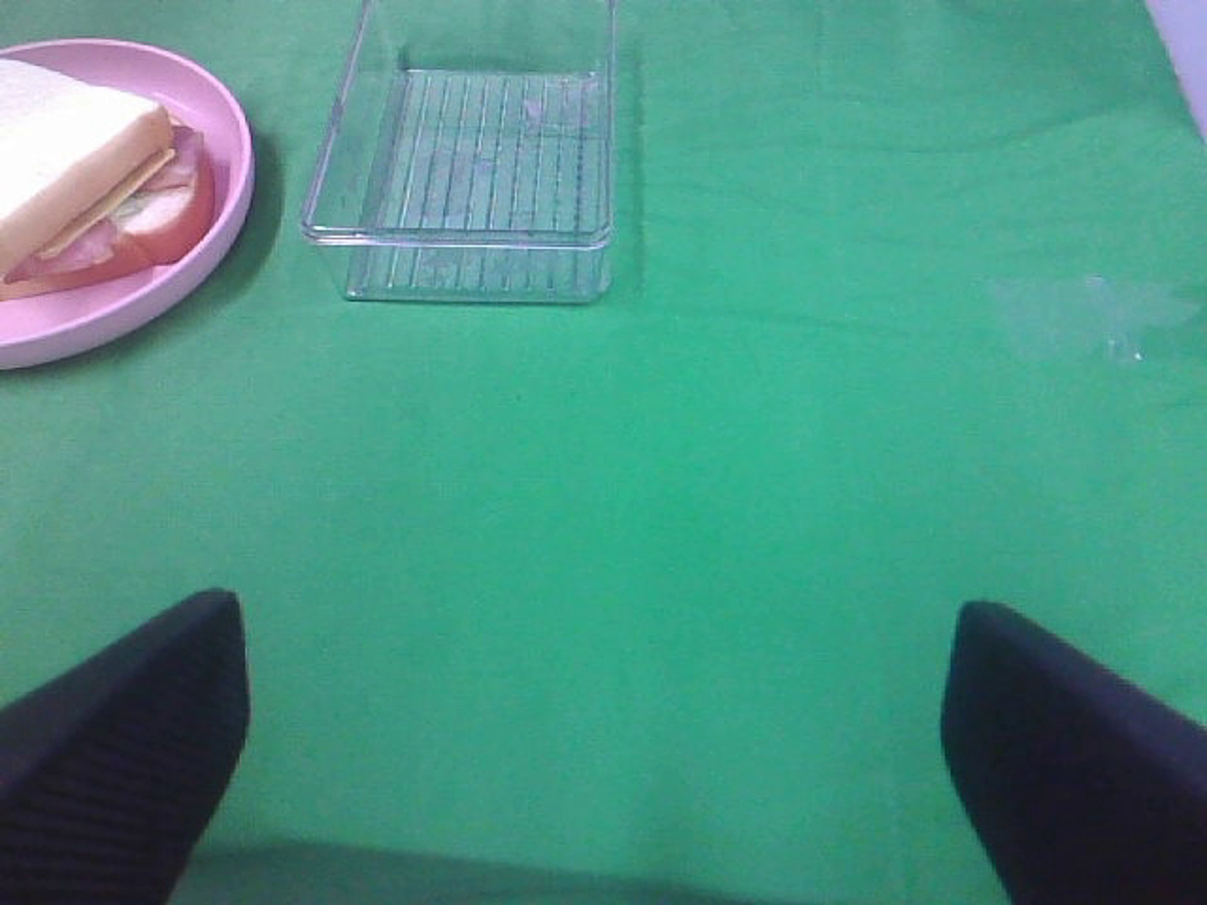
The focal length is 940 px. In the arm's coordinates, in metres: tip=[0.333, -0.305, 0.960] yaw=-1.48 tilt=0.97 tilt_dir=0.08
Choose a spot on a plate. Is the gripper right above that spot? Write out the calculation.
Plate: pixel (57, 325)
Where the gripper would land: (571, 904)
Gap right in the image ≈ -0.227 m
Gap up in the image ≈ 0.229 m
Image right, in the arm's axes = (cos(yaw), sin(yaw)) = (cos(-1.48), sin(-1.48)) = (0.091, -0.996)
Image up, in the arm's axes = (-sin(yaw), cos(yaw)) = (0.996, 0.091)
Move = gap right × image right + gap up × image up = -0.227 × (0.091, -0.996) + 0.229 × (0.996, 0.091) = (0.207, 0.247) m
New position = tip + move = (0.333, -0.305) + (0.207, 0.247) = (0.540, -0.058) m
Length of the move = √(0.207² + 0.247²) = 0.322 m
Lined up (within 0.02 m)? 0.322 ≥ 0.02, so no
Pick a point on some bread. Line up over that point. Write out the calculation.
Bread: pixel (72, 136)
Where the gripper would land: (571, 904)
Gap right in the image ≈ -0.236 m
Gap up in the image ≈ 0.319 m
Image right, in the arm's axes = (cos(yaw), sin(yaw)) = (cos(-1.48), sin(-1.48)) = (0.091, -0.996)
Image up, in the arm's axes = (-sin(yaw), cos(yaw)) = (0.996, 0.091)
Move = gap right × image right + gap up × image up = -0.236 × (0.091, -0.996) + 0.319 × (0.996, 0.091) = (0.296, 0.264) m
New position = tip + move = (0.333, -0.305) + (0.296, 0.264) = (0.629, -0.041) m
Length of the move = √(0.296² + 0.264²) = 0.397 m
Lined up to begin with (within 0.02 m)? 0.397 ≥ 0.02, so no
